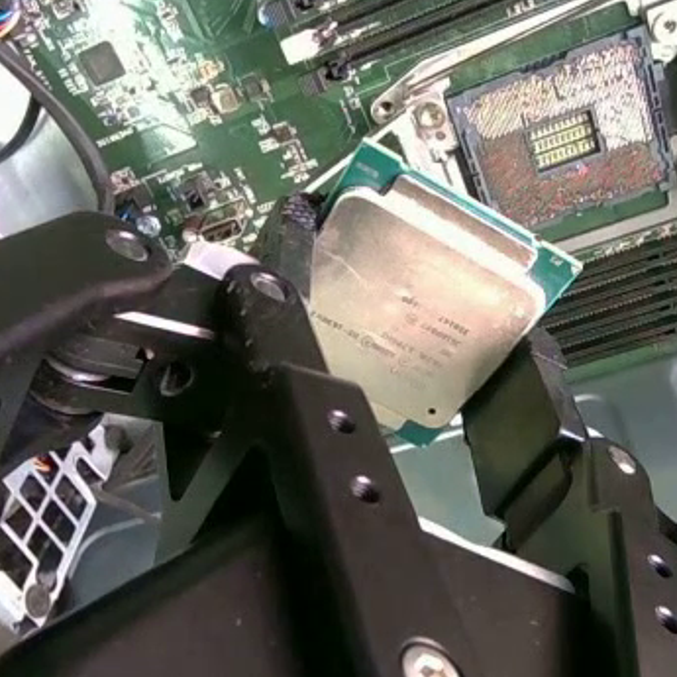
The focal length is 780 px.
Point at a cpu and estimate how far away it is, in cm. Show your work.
Pixel: (452, 295)
Edge pixels: (317, 200), (502, 362)
Size in pixels = sqrt((502 - 317)**2 + (362 - 200)**2) = 246 px
Real size ~ 4.7 cm
Depth = focal length * real size / size in pixels = 780 * 4.7 / 246 = 14.9 cm
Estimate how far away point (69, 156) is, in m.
0.261
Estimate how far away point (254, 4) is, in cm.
22.1
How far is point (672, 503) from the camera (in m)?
0.227
